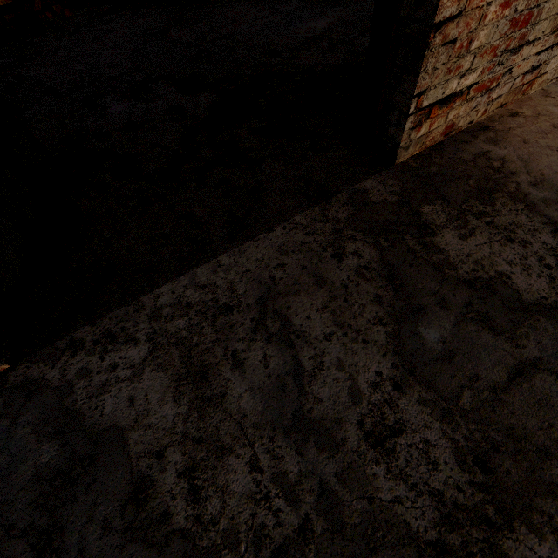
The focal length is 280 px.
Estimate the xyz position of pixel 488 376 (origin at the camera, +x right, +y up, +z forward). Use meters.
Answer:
(0.82, -0.38, 1.10)

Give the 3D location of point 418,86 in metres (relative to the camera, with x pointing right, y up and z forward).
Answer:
(0.73, 1.00, 1.46)

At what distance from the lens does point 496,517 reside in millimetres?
875

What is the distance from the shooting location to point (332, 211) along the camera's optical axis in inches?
65.6

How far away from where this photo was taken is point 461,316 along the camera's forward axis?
48.7 inches

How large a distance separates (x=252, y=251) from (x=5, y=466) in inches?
53.8

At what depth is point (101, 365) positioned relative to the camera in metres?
1.28

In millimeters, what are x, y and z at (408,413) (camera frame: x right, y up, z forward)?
(489, -509, 1054)

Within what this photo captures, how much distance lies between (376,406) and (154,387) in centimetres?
92

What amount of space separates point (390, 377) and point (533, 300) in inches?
29.7

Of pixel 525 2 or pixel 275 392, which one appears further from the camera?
pixel 525 2

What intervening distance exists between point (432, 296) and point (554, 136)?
1577mm

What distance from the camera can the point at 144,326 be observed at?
4.50 feet

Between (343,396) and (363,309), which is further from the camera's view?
(363,309)

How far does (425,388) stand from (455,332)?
0.95 feet

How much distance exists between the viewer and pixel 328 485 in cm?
96

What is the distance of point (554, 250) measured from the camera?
1.37m

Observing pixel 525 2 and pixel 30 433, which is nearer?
pixel 30 433

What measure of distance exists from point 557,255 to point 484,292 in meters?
0.44

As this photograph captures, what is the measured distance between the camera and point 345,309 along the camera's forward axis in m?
1.31

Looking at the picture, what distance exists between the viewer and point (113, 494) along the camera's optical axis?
101 cm

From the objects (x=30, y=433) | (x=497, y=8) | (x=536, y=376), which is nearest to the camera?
(x=536, y=376)

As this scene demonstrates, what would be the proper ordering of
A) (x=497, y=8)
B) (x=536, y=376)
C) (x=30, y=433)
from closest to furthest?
(x=536, y=376) < (x=30, y=433) < (x=497, y=8)
